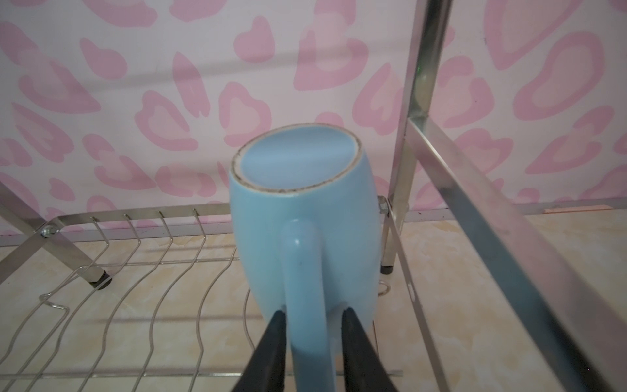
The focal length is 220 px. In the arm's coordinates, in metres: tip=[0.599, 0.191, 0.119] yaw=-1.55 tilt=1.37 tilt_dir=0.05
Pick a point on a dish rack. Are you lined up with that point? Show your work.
Dish rack: at (554, 302)
Spot straight below the gripper: (309, 322)
Offset right in the image ≈ 0.062 m
Offset up in the image ≈ -0.018 m (measured in the arm's xy plane; from this camera angle, the point appears above the landing spot)
Image right, in the arm's axes = (cos(yaw), sin(yaw)) = (cos(-1.55), sin(-1.55)) = (0.021, -1.000)
Image up, in the arm's axes = (-sin(yaw), cos(yaw)) = (1.000, 0.021)
Move = offset right × image right + offset up × image up = 0.062 × (0.021, -1.000) + (-0.018) × (1.000, 0.021) = (-0.017, -0.062) m
Target = tip + move = (0.599, 0.191) + (-0.017, -0.062) = (0.582, 0.129) m
Distance to move = √((-0.017)² + (-0.062)²) = 0.064 m
Lined up (within 0.02 m)? 0.064 ≥ 0.02, so no
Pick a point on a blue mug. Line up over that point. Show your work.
Blue mug: at (303, 193)
Spot straight below the gripper: (309, 322)
Offset right in the image ≈ 0.004 m
Offset up in the image ≈ 0.015 m
Image right, in the arm's axes = (cos(yaw), sin(yaw)) = (cos(-1.55), sin(-1.55)) = (0.021, -1.000)
Image up, in the arm's axes = (-sin(yaw), cos(yaw)) = (1.000, 0.021)
Move = offset right × image right + offset up × image up = 0.004 × (0.021, -1.000) + 0.015 × (1.000, 0.021) = (0.015, -0.004) m
Target = tip + move = (0.599, 0.191) + (0.015, -0.004) = (0.614, 0.187) m
Distance to move = √(0.015² + (-0.004)²) = 0.016 m
Lined up to begin with (within 0.02 m)? 0.016 < 0.02, so yes
